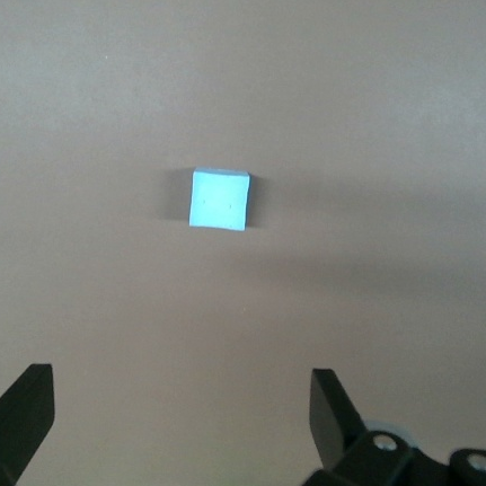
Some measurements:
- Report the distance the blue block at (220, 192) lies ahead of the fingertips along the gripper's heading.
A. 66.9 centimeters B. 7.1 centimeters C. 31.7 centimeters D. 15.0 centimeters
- C
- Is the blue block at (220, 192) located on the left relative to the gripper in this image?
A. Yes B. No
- B
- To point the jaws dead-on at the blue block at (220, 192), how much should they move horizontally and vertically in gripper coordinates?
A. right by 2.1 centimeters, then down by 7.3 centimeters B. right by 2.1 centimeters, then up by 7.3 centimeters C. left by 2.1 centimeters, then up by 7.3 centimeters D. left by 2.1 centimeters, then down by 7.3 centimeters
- B
